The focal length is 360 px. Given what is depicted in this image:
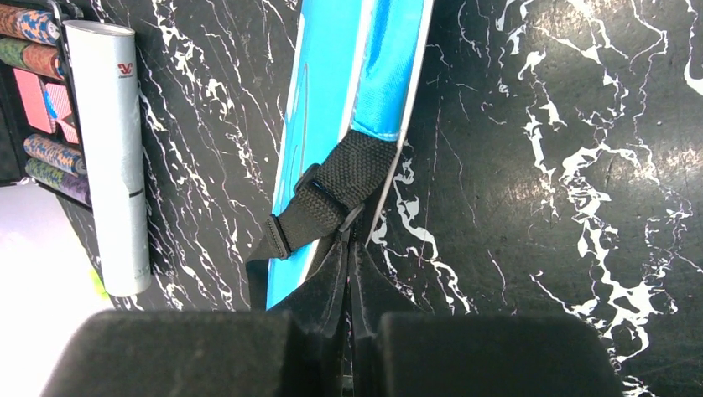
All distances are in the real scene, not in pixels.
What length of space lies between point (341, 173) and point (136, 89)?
43.9 centimetres

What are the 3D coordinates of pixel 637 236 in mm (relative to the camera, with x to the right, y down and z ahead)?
(204, 27, 254)

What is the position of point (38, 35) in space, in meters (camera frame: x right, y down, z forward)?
(-0.403, -0.210, 0.465)

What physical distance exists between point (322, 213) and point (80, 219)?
2.424 feet

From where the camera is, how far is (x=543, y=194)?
0.907 feet

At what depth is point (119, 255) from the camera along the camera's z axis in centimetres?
54.8

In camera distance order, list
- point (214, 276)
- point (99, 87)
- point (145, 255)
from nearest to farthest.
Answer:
point (99, 87)
point (214, 276)
point (145, 255)

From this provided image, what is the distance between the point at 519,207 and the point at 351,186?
20.5 centimetres

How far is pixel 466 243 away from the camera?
1.049 ft

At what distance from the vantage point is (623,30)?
223mm

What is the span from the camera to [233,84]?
1.278ft

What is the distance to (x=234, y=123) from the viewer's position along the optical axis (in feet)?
1.34

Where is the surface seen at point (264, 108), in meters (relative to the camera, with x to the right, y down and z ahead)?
(-0.091, -0.094, 0.380)

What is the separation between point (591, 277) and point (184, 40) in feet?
1.51

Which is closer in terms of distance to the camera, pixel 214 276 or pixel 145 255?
pixel 214 276

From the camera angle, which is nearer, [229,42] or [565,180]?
[565,180]

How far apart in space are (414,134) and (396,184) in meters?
0.05

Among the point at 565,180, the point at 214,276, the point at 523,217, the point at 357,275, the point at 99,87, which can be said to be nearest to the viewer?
the point at 357,275

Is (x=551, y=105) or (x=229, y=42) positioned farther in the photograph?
(x=229, y=42)

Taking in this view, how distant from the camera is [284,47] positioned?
13.56 inches

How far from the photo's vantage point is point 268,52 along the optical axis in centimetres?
35.5

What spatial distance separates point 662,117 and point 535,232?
0.365ft

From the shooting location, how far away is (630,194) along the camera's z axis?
0.25 metres
